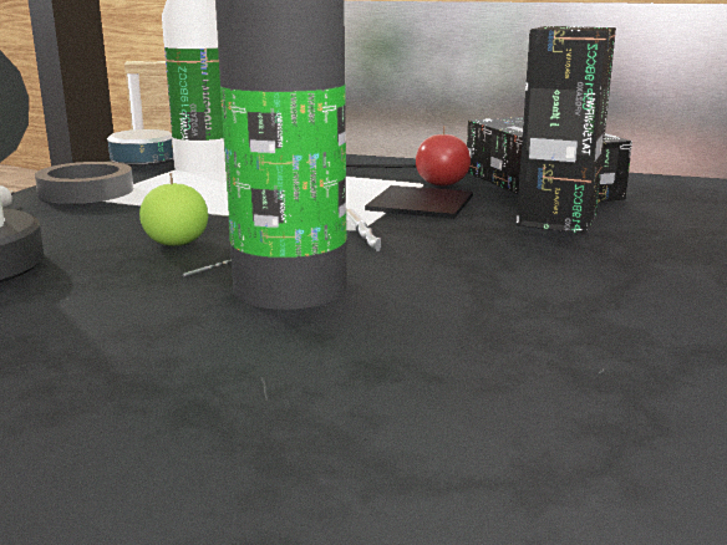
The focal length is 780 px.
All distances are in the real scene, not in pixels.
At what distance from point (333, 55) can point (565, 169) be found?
0.974ft

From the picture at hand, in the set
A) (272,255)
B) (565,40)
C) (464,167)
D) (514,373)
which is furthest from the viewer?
(464,167)

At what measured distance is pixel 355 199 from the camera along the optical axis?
858 millimetres

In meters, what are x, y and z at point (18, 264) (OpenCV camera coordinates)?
(-0.275, -0.006, 0.627)

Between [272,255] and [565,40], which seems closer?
[272,255]

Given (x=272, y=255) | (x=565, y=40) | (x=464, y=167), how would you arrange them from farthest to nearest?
(x=464, y=167) → (x=565, y=40) → (x=272, y=255)

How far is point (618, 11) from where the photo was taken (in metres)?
1.167

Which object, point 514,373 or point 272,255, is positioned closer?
point 514,373

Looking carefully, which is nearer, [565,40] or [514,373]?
[514,373]

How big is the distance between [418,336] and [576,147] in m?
0.298

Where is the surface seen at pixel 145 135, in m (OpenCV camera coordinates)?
(-0.289, -0.182, 1.041)

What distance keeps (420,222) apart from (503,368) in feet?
1.054

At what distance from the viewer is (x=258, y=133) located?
0.527 metres

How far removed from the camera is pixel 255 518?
0.345 m

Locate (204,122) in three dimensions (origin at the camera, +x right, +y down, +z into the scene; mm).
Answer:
(-195, -184, 964)

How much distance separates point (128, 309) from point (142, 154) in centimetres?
49.3

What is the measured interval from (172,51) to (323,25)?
1.587ft

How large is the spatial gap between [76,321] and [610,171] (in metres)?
0.570

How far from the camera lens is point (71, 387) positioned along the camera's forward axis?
0.459 meters

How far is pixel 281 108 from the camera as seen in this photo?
1.704 ft

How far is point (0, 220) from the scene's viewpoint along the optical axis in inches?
25.34

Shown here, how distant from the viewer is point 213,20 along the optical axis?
3.061ft

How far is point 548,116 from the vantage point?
28.40 inches
